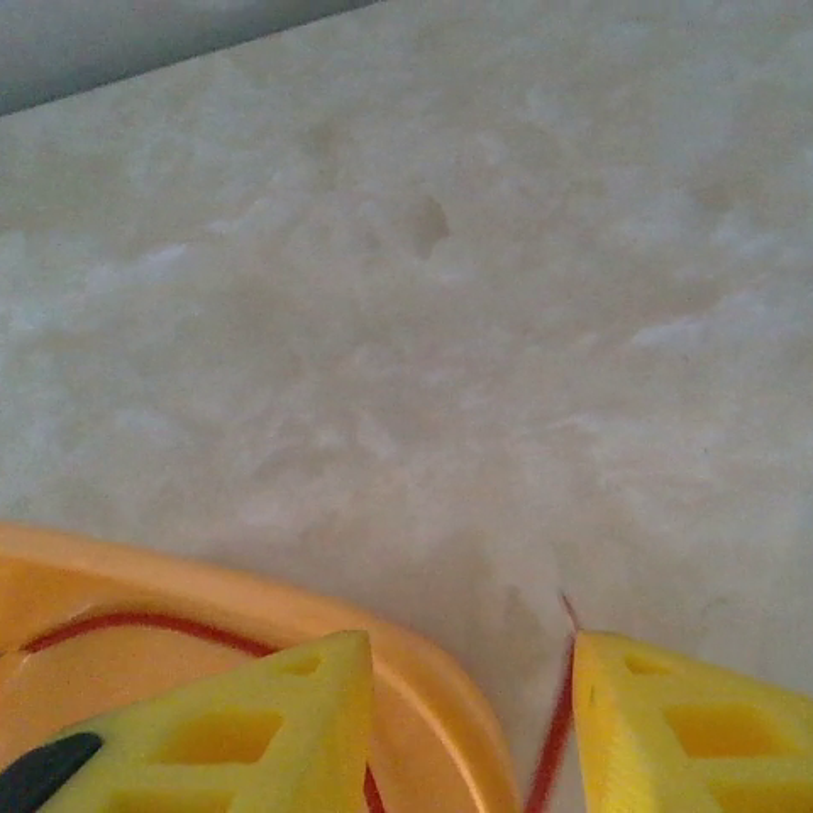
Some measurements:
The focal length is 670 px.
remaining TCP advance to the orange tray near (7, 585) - 58mm
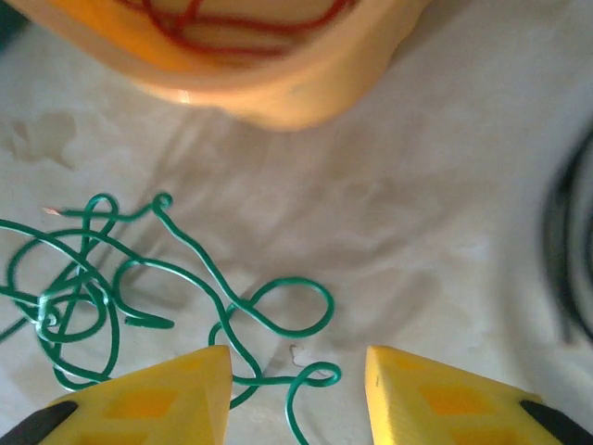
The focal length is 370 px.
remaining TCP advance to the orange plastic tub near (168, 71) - 23mm
